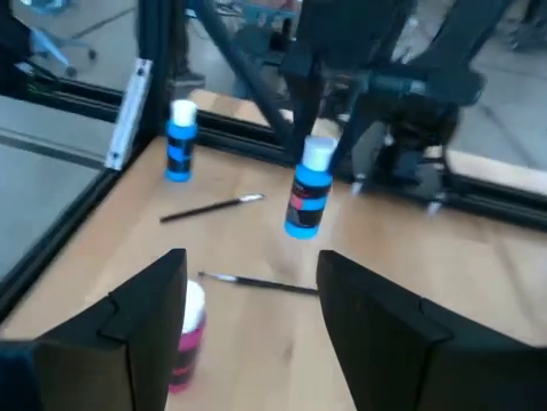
How far across, left or right, is the blue paint bottle at [308, 187] from the jaws? Answer: 6.3 cm to the right, roughly.
Would moving the gripper 10 cm in its pointing direction leave it still before the blue paint bottle at [308, 187]? Answer: Yep.
